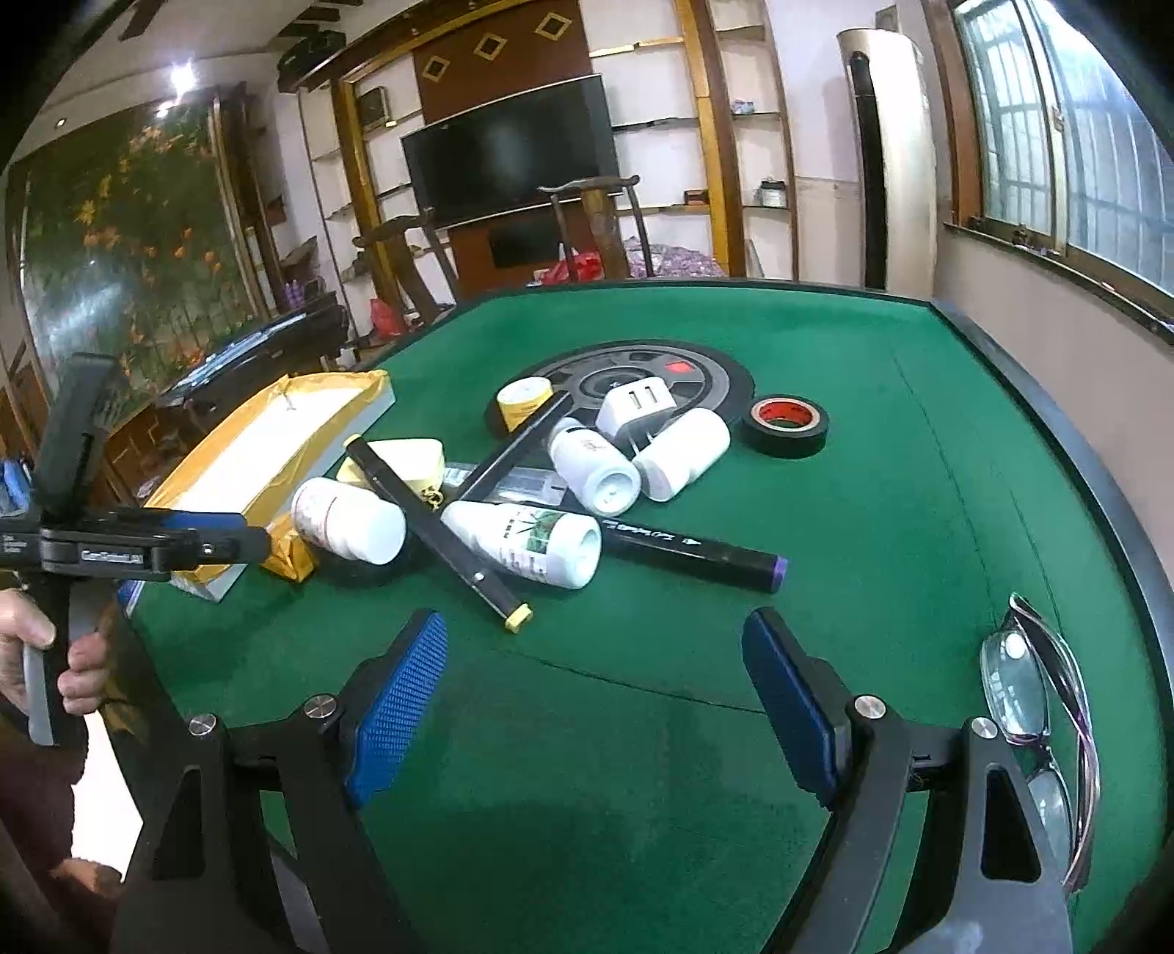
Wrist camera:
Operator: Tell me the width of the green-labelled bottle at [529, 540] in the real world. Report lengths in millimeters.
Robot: The green-labelled bottle at [529, 540]: about 34 millimeters.
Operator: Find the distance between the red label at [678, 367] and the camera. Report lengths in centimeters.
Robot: It's roughly 40.3 centimeters from the lens.
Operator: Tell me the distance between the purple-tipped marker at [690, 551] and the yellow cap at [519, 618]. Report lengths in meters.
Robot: ~0.086 meters
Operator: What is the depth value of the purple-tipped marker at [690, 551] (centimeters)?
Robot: Maybe 21.0 centimeters.
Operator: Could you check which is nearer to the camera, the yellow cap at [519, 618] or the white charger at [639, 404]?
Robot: The yellow cap, I think.
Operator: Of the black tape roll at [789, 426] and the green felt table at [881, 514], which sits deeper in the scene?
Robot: The more distant is the black tape roll.
